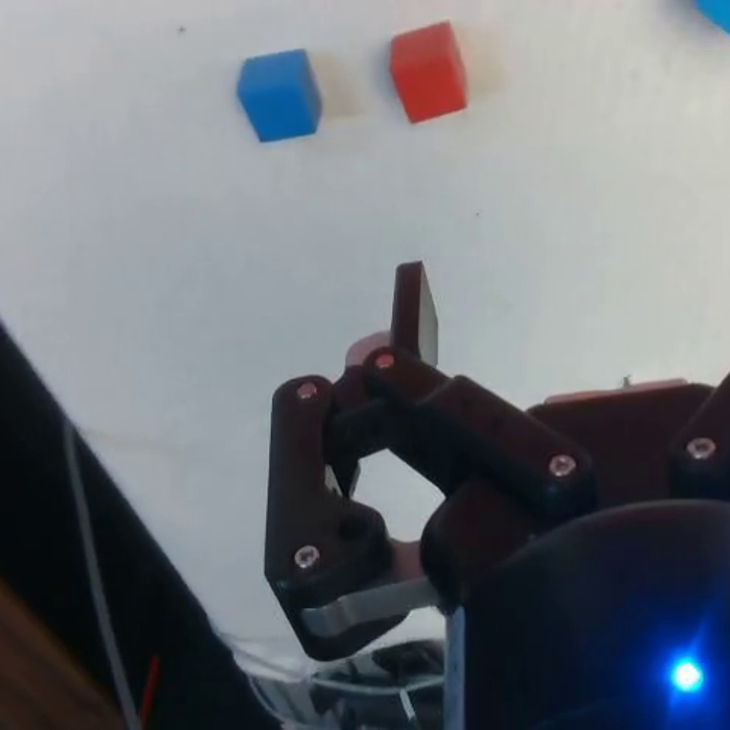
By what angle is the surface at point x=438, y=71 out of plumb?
88°

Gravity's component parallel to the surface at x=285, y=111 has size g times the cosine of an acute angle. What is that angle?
85°

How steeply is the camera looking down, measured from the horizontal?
44°

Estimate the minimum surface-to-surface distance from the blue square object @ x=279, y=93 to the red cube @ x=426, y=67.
3.9 cm

